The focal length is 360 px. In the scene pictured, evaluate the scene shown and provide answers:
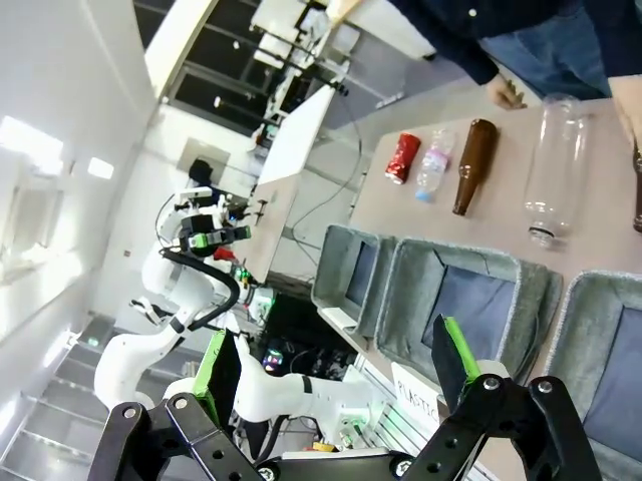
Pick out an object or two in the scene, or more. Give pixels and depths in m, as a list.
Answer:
- grey basket [594, 307]: 0.339 m
- shiny red can [403, 157]: 0.900 m

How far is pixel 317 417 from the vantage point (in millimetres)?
919

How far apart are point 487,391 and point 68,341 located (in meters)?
5.17

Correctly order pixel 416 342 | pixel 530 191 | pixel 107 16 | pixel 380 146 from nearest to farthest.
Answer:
1. pixel 530 191
2. pixel 416 342
3. pixel 380 146
4. pixel 107 16

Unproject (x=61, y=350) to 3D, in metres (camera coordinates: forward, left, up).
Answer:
(3.571, 3.178, -1.255)

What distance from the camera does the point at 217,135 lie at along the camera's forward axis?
545.8 cm

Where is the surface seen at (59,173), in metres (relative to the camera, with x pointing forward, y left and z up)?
(2.569, 2.272, 0.645)

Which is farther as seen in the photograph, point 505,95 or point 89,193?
point 89,193

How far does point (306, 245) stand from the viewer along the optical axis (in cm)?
228.8

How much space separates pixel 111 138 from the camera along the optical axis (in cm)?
366.7

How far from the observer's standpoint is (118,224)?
16.823 feet

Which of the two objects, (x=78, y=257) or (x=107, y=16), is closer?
(x=107, y=16)

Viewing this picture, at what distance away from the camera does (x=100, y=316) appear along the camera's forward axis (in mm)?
5132

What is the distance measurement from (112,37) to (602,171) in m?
3.48

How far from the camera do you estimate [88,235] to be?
3.98 m

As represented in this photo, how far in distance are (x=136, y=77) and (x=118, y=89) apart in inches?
21.29

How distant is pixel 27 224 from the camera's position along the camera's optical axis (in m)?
2.21

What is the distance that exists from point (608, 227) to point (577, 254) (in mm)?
61
